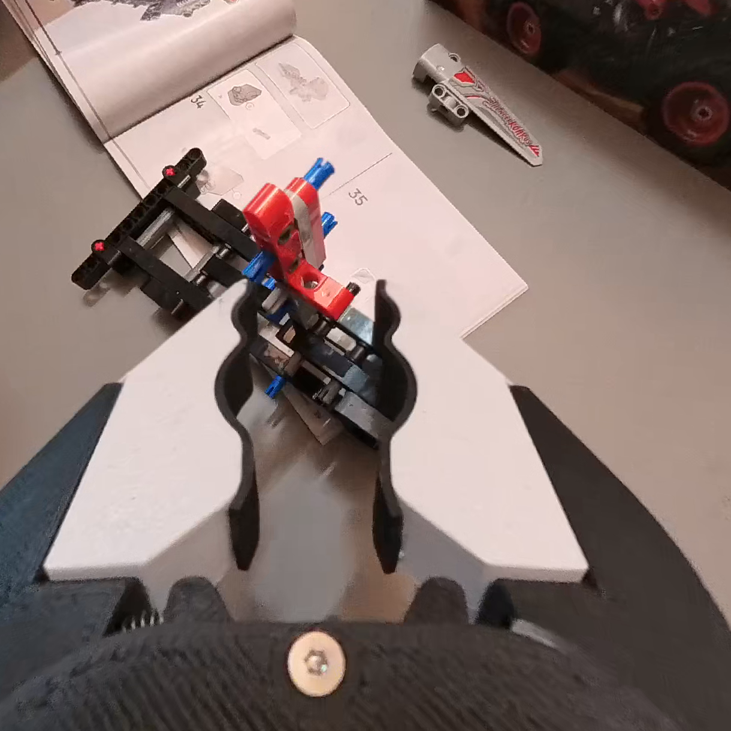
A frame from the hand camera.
Which has the larger depth value, point (221, 372) or point (676, 17)?

point (676, 17)

How far into the scene is point (585, 96), counting from the camera (cm)?

27 cm

Work out how far point (650, 201) is from the camera's viewpoint. Use cm.

26 cm

Let me know the depth of point (247, 85). Use cm.

25 cm

Could you tell me how far apart point (207, 549) and point (650, 201) really are (cm)?

28 cm

How far off is point (74, 434) from whoever took this picture (cm)?

8 cm

